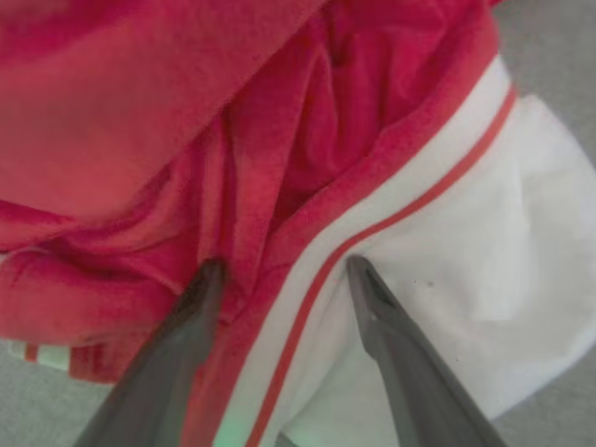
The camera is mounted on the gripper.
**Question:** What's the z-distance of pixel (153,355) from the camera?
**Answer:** approx. 2.6 inches

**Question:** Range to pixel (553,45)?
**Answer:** approx. 5.1 inches

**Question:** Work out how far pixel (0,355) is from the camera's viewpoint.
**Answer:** approx. 4.9 inches

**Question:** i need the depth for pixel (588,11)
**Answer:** approx. 5.2 inches

